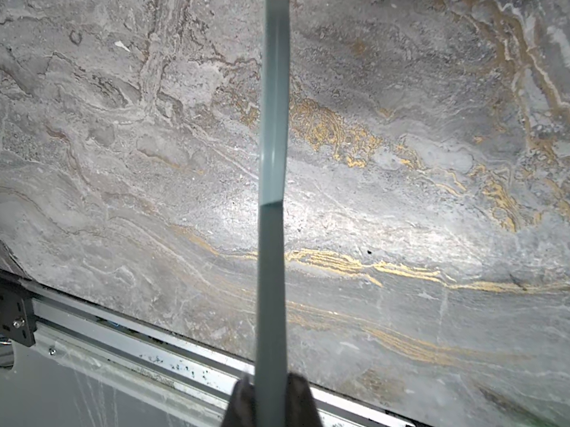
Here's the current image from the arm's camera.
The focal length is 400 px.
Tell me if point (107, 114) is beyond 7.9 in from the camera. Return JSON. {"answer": true}
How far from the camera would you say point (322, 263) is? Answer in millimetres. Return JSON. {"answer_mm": 291}
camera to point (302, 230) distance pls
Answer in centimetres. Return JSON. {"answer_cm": 28.8}
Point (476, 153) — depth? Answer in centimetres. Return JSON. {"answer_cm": 22.6}
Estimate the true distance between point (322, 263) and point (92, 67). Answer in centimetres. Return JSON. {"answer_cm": 24.0}
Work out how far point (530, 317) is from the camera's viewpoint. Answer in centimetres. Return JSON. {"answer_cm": 24.6}
